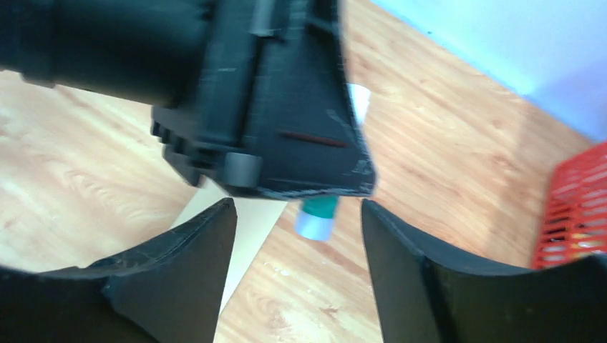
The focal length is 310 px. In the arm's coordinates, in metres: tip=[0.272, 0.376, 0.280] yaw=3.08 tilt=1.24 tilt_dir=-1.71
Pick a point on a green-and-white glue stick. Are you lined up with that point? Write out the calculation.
Green-and-white glue stick: at (315, 224)
Going straight down, the gripper lands at: (288, 206)
Error right in the image: about 0.014 m
Error up in the image: about -0.007 m
Image right, in the arm's axes = (cos(yaw), sin(yaw)) = (cos(3.08), sin(3.08)) = (-0.998, 0.062)
Image up, in the arm's axes = (-sin(yaw), cos(yaw)) = (-0.062, -0.998)
Move = error right * image right + error up * image up = 0.014 * (-0.998, 0.062) + (-0.007) * (-0.062, -0.998) = (-0.014, 0.008) m
Target = tip + move = (0.272, 0.376) + (-0.014, 0.008) = (0.258, 0.384) m
Length of the move = sqrt((-0.014)^2 + 0.008^2) = 0.016 m
Lined up (within 0.02 m)? 0.016 < 0.02, so yes
